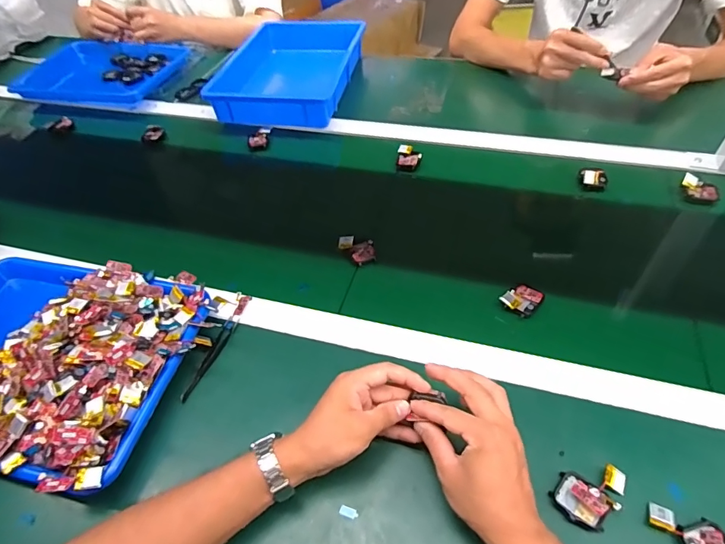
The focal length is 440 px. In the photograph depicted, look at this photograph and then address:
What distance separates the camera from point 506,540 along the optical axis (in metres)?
0.32

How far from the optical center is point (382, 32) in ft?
7.46

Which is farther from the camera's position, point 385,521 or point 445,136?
point 445,136

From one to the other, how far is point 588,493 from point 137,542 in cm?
37.8

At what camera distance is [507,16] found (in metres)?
2.15

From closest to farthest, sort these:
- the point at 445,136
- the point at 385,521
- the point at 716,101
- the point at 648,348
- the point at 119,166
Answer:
the point at 385,521 → the point at 648,348 → the point at 445,136 → the point at 716,101 → the point at 119,166

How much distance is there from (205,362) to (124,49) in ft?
2.83

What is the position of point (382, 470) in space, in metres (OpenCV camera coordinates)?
(0.020, 0.194, 0.421)

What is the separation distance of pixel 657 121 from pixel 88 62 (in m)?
1.25

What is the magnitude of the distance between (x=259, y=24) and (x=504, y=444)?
1.00 m

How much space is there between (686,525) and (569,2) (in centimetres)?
95.0

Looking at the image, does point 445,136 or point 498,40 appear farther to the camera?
point 498,40

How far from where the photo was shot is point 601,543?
0.36m

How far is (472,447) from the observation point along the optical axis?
34.7cm

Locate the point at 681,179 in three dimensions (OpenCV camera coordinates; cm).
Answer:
(45.6, -13.0, 64.6)

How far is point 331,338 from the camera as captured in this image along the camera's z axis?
0.53 meters

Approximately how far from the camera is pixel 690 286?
79.4cm

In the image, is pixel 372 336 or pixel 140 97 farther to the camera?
pixel 140 97

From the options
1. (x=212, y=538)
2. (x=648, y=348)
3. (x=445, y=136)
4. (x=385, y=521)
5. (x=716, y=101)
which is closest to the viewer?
(x=212, y=538)

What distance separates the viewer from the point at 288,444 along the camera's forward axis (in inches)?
14.80

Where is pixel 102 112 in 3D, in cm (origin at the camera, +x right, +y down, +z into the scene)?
(-53.8, -32.7, 94.0)

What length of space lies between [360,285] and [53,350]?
347 millimetres

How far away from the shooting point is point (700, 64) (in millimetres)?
784
